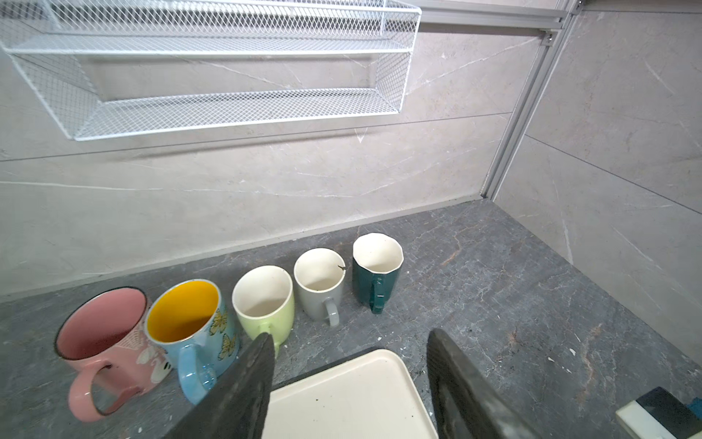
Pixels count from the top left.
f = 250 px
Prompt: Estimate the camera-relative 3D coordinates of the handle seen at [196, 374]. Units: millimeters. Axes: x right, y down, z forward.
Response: (-173, 173, 274)

